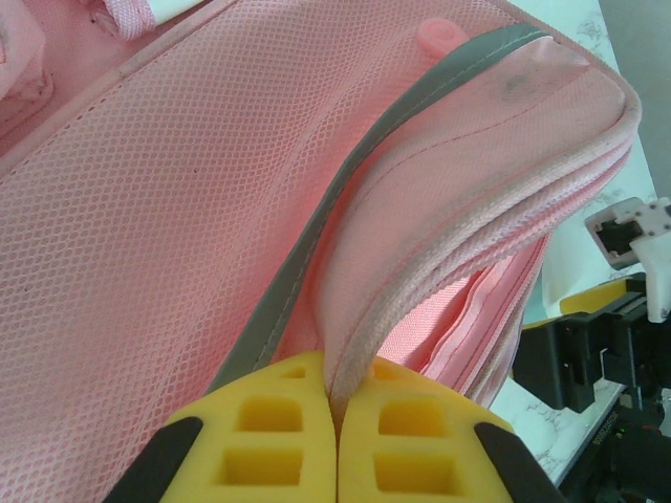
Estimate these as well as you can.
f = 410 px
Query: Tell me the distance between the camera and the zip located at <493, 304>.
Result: about 0.186 m
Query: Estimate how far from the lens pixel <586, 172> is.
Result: about 0.085 m
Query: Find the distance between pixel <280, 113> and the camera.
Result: about 0.141 m
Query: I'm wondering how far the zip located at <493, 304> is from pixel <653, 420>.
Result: about 0.409 m
